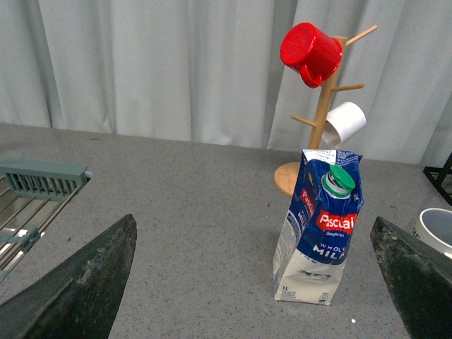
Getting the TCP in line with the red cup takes 11.4 cm to the right and 1.6 cm up.
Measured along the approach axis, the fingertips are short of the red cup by 35.1 cm.
